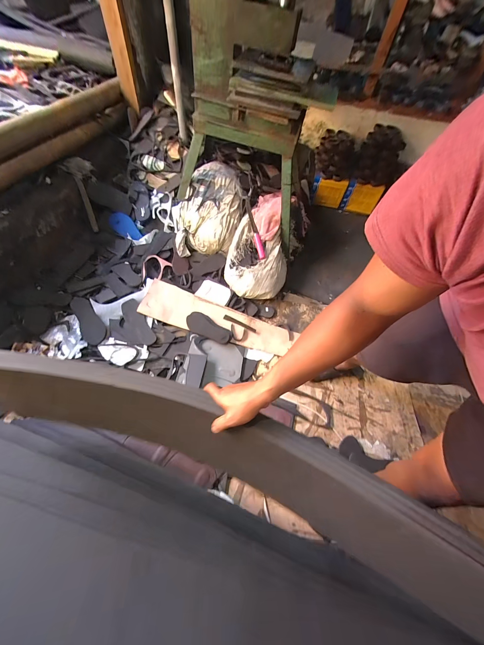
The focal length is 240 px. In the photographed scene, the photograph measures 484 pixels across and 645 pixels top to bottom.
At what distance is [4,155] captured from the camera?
1051mm

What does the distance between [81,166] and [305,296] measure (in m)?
1.339

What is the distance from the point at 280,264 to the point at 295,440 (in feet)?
3.408

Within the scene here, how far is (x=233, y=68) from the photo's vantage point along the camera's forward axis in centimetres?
90.5

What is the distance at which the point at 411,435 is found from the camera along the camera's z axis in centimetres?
101.1

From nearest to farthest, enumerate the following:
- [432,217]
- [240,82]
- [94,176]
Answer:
[432,217]
[240,82]
[94,176]

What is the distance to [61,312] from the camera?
104.0 centimetres

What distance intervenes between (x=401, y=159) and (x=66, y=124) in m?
2.088

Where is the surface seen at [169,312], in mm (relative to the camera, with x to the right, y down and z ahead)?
(-358, -48, 1168)

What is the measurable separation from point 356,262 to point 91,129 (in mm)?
1721

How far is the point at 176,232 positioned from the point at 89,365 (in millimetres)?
1023

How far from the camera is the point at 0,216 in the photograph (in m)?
1.005

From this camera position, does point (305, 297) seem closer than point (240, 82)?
No

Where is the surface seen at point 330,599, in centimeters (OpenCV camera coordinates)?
(23.6, 73.5, 63.2)

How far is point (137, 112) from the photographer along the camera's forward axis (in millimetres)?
1348

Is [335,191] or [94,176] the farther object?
[335,191]

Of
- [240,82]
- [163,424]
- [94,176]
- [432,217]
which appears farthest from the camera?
[94,176]

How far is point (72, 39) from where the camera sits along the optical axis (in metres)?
1.349

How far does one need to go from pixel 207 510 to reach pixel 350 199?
2.105 meters

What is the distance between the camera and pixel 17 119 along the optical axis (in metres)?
1.023

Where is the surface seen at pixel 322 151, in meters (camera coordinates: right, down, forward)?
(0.566, -1.208, 1.674)

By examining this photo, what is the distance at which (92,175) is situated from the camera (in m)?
1.226

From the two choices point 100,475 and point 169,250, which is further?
point 169,250
